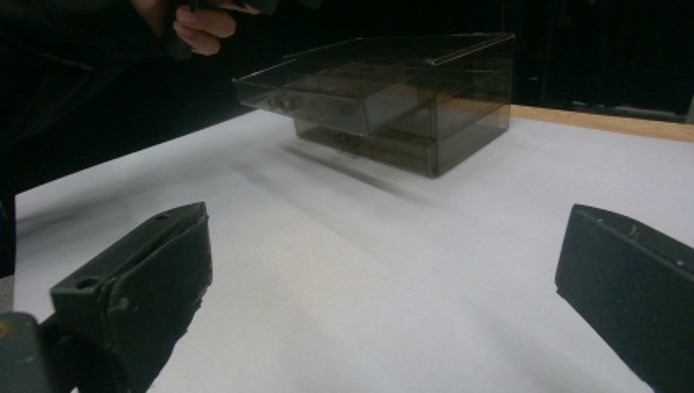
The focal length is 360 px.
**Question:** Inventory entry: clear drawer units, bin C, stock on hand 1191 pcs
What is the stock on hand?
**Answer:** 1191 pcs

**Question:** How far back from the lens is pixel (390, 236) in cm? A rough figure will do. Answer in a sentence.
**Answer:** It's 27 centimeters away.

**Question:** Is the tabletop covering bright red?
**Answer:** No, the tabletop covering is white.

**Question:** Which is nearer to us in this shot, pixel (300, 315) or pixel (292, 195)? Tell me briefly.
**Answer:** Pixel (300, 315).

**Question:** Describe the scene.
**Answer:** A smoky, see-through plastic box with an open drawer sits on a white surface with a wooden edge behind it. Two dark gripper jaws reach in from the left and right. Part of a person's hand shows at the upper left against a dark background.

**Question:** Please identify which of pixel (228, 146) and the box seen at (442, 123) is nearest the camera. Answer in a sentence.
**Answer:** The box seen at (442, 123) is nearer.

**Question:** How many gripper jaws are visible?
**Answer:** Two

